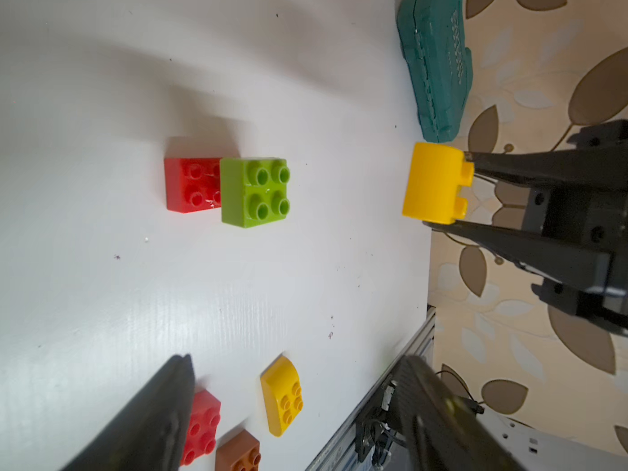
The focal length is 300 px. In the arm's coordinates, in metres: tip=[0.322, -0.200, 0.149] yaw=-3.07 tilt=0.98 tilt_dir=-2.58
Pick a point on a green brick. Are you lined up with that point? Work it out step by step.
Green brick: pixel (254, 202)
Spot straight below the gripper: (115, 283)
Error right in the image ≈ 0.035 m
Error up in the image ≈ 0.047 m
Image right, in the arm's axes = (cos(yaw), sin(yaw)) = (cos(-3.07), sin(-3.07)) = (-0.997, -0.072)
Image up, in the arm's axes = (-sin(yaw), cos(yaw)) = (0.072, -0.997)
Move = error right × image right + error up × image up = 0.035 × (-0.997, -0.072) + 0.047 × (0.072, -0.997) = (-0.032, -0.049) m
New position = tip + move = (0.322, -0.200) + (-0.032, -0.049) = (0.290, -0.249) m
Length of the move = √((-0.032)² + (-0.049)²) = 0.059 m
Lined up (within 0.02 m)? 0.059 ≥ 0.02, so no
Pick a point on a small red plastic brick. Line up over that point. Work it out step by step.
Small red plastic brick: pixel (191, 173)
Spot straight below the gripper: (115, 283)
Error right in the image ≈ 0.037 m
Error up in the image ≈ 0.060 m
Image right, in the arm's axes = (cos(yaw), sin(yaw)) = (cos(-3.07), sin(-3.07)) = (-0.997, -0.072)
Image up, in the arm's axes = (-sin(yaw), cos(yaw)) = (0.072, -0.997)
Move = error right × image right + error up × image up = 0.037 × (-0.997, -0.072) + 0.060 × (0.072, -0.997) = (-0.033, -0.062) m
New position = tip + move = (0.322, -0.200) + (-0.033, -0.062) = (0.289, -0.262) m
Length of the move = √((-0.033)² + (-0.062)²) = 0.070 m
Lined up before moving (within 0.02 m)? 0.070 ≥ 0.02, so no
